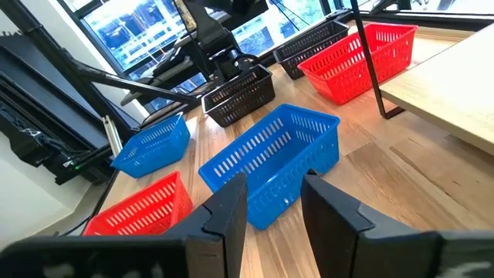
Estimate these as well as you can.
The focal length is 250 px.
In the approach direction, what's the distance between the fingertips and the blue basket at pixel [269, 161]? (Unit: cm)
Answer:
About 23.6cm
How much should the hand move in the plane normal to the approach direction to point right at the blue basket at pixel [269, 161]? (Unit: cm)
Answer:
Right: 1.6cm, down: 10.3cm
